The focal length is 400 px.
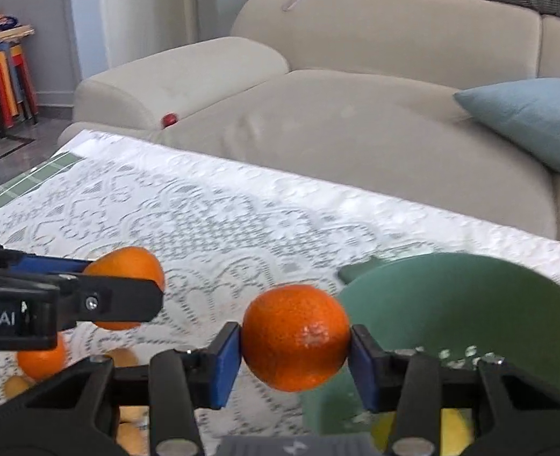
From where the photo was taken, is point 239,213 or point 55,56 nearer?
point 239,213

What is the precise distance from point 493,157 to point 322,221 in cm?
33.7

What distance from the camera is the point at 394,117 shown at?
688mm

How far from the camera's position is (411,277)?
0.25 metres

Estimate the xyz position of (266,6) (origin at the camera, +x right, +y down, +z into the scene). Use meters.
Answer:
(-0.050, -0.740, 1.203)

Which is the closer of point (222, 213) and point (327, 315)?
point (327, 315)

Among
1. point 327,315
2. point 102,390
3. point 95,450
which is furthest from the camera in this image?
point 327,315

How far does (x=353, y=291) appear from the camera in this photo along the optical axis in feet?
0.77

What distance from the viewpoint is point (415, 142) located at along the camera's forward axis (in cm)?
61.0

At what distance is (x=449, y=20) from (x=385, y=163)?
2.353 ft

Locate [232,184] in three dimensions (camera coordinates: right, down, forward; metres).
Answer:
(-0.062, -0.056, 0.524)

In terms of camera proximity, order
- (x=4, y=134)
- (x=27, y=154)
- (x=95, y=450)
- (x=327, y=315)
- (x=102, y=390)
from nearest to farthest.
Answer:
(x=95, y=450), (x=102, y=390), (x=327, y=315), (x=27, y=154), (x=4, y=134)

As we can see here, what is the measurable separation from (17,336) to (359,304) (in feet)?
0.64

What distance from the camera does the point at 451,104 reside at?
752 millimetres

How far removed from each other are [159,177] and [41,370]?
348 mm

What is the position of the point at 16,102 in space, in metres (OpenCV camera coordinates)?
(-1.759, -0.839, 2.170)

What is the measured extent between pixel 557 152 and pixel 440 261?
0.45m

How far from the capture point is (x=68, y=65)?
208.4 cm

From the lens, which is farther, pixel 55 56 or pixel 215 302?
pixel 55 56

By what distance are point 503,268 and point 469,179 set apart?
1.055ft

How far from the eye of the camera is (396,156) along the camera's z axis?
57.9cm

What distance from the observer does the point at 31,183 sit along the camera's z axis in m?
0.57

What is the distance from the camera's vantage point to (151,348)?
0.30 metres
